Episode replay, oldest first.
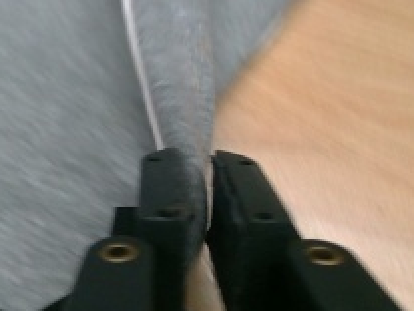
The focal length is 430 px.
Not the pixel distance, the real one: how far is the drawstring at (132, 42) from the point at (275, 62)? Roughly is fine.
I get 6 centimeters.
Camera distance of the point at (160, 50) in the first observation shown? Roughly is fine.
I'd say 12 centimeters.
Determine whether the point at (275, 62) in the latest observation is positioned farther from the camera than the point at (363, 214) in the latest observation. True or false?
True.
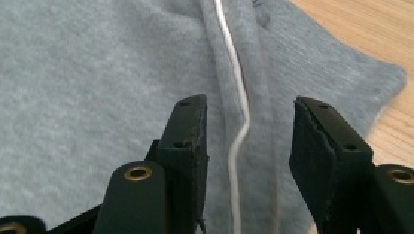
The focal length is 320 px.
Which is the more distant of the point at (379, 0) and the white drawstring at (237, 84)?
Probably the point at (379, 0).
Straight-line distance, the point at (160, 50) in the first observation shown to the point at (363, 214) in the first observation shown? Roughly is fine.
Close to 8 centimeters.
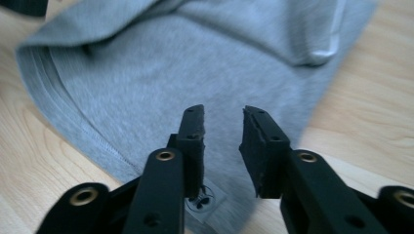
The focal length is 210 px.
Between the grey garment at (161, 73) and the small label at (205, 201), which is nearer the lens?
The small label sits closer.
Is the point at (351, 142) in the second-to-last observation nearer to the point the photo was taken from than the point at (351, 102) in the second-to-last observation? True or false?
True.
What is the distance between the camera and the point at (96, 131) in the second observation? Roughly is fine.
Looks like 14 centimeters.
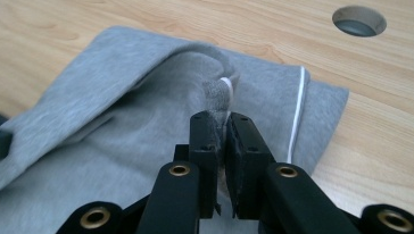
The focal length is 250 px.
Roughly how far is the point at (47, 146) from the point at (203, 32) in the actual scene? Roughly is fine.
About 18 centimeters, straight-line.
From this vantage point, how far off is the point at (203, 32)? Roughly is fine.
Close to 26 centimeters.
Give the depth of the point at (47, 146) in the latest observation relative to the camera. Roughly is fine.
It's 15 centimeters away.
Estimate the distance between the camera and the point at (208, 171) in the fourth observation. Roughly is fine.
About 8 centimeters from the camera.
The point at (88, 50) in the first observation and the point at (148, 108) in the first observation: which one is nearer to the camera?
The point at (148, 108) in the first observation, it seems.
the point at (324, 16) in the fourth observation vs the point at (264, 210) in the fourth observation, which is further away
The point at (324, 16) in the fourth observation lies farther out.
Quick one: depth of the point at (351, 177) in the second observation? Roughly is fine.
Roughly 7 centimeters from the viewpoint.
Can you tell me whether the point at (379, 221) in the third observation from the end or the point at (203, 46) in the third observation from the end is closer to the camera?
The point at (379, 221) in the third observation from the end, by the look of it.
